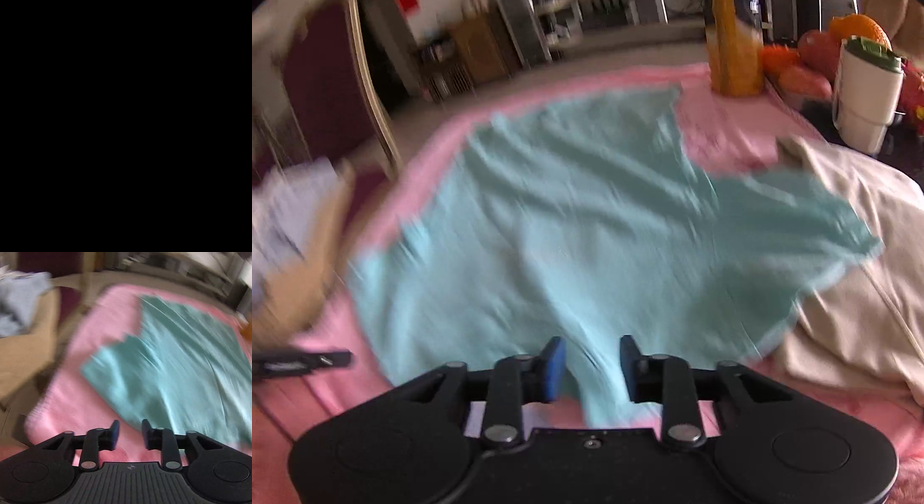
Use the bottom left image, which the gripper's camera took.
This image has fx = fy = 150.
**Question:** In this picture, how far from the camera is the pink blanket at [76, 399], in m? Answer in a sentence.
**Answer:** From where the picture was taken, the pink blanket at [76, 399] is about 0.224 meters away.

**Question:** In this picture, how far from the camera is the spot at pixel [219, 412], in m? Answer in a sentence.
**Answer:** From where the picture was taken, the spot at pixel [219, 412] is about 0.236 meters away.

**Question:** In this picture, how far from the camera is the teal T-shirt at [179, 368], in m? Answer in a sentence.
**Answer:** From where the picture was taken, the teal T-shirt at [179, 368] is about 0.281 meters away.

**Question:** In this picture, how far from the camera is the spot at pixel [94, 441], in m? Answer in a sentence.
**Answer:** From where the picture was taken, the spot at pixel [94, 441] is about 0.081 meters away.

**Question:** In this picture, how far from the camera is the spot at pixel [128, 300], in m? Answer in a sentence.
**Answer:** From where the picture was taken, the spot at pixel [128, 300] is about 0.429 meters away.

**Question:** In this picture, how far from the camera is the spot at pixel [33, 312], in m? Answer in a sentence.
**Answer:** From where the picture was taken, the spot at pixel [33, 312] is about 0.222 meters away.

